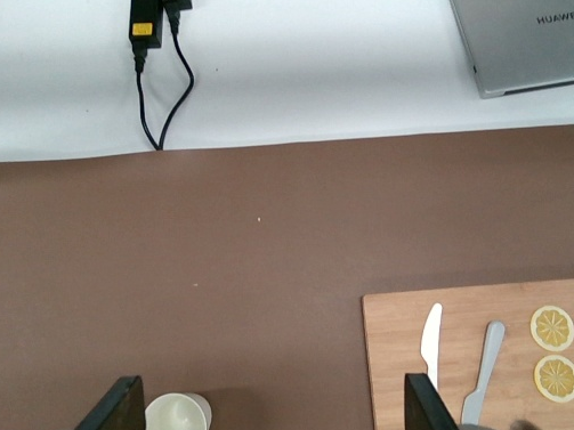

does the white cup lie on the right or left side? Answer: Left.
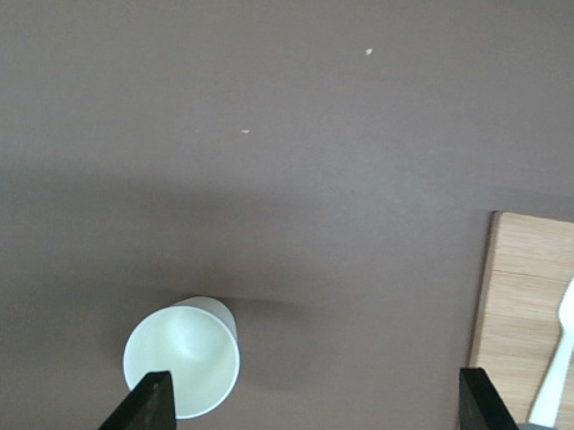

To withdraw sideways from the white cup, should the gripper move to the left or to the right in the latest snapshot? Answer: Right.
